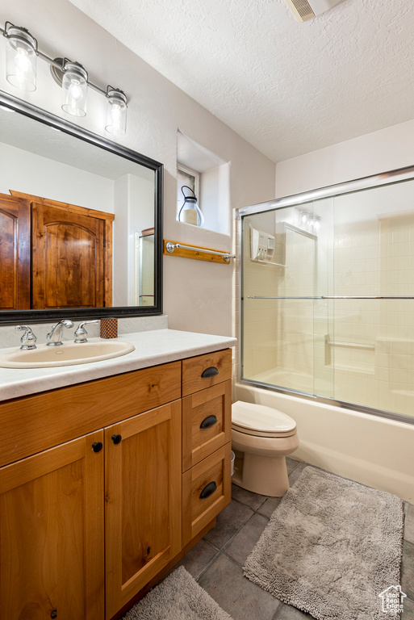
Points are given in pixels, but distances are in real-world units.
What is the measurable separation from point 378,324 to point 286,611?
70.0 inches

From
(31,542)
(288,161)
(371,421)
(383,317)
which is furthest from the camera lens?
(288,161)

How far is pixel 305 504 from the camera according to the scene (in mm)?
1553

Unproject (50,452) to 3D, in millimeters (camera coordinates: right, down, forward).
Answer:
(-391, 355, 735)

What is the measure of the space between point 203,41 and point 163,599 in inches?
95.5

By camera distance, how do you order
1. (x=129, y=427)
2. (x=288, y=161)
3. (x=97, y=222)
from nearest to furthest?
(x=129, y=427) → (x=97, y=222) → (x=288, y=161)

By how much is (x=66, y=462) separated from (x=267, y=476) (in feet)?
4.05

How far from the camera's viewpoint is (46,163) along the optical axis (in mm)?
1221

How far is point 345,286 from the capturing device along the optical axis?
2.09 meters

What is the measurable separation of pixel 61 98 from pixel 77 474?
1467mm

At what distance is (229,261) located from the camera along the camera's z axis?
225 centimetres

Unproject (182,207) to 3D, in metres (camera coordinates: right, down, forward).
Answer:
(-0.16, -0.70, 1.99)

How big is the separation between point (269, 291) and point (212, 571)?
1786mm

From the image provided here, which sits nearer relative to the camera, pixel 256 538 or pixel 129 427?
pixel 129 427

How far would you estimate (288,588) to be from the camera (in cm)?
109

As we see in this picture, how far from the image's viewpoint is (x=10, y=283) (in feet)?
3.69

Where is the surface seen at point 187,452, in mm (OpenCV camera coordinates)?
(-74, 546, 1129)

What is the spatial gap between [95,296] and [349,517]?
165 centimetres

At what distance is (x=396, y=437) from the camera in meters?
1.66

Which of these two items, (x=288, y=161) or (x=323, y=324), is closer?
(x=323, y=324)

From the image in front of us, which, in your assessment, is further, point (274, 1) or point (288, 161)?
point (288, 161)

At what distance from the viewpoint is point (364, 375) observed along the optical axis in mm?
2203

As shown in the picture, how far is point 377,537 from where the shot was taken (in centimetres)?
133
